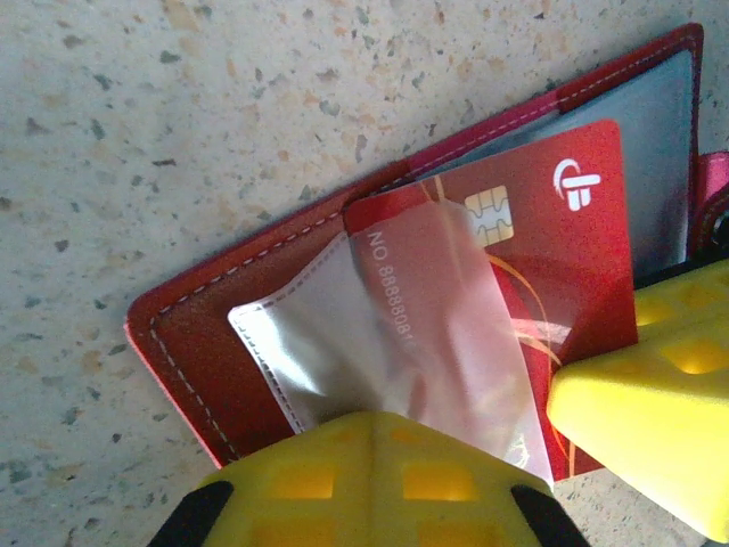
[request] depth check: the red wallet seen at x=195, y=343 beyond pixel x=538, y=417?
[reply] no
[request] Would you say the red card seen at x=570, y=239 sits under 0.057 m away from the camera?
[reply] no
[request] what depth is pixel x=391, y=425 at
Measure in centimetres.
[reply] about 8.2 cm
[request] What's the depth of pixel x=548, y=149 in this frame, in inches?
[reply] about 3.2 in
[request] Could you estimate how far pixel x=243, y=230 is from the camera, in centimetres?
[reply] about 7.6 cm
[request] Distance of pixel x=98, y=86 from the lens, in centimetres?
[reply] about 6.1 cm
